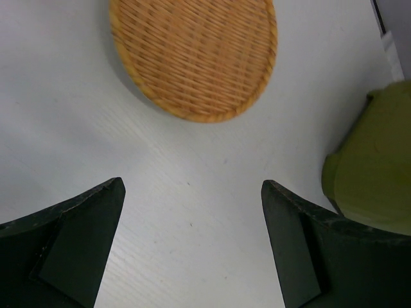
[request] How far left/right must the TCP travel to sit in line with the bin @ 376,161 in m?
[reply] It's 0.227m to the right.
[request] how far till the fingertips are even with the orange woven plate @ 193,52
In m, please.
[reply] 0.147m in the pointing direction.
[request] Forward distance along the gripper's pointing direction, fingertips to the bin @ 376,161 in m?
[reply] 0.115m more.
